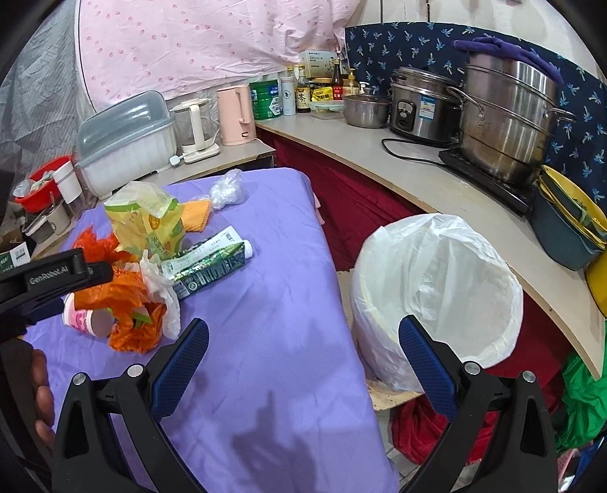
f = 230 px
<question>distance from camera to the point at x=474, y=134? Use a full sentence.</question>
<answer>In this image, the depth of the point at x=474, y=134 is roughly 0.397 m.</answer>
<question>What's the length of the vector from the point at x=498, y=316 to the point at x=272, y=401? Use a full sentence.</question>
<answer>The 3D distance between the point at x=498, y=316 and the point at x=272, y=401 comes to 0.331 m.</answer>
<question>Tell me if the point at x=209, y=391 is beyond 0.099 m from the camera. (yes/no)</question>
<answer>yes</answer>
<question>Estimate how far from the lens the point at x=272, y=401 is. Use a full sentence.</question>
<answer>The depth of the point at x=272, y=401 is 0.208 m.</answer>
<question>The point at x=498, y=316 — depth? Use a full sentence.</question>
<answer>The depth of the point at x=498, y=316 is 0.254 m.</answer>
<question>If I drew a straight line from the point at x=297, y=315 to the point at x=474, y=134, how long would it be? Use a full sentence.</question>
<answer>As the crow flies, the point at x=297, y=315 to the point at x=474, y=134 is 0.561 m.</answer>
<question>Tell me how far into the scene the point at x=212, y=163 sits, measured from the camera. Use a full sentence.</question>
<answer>The distance between the lens and the point at x=212, y=163 is 0.712 m.</answer>
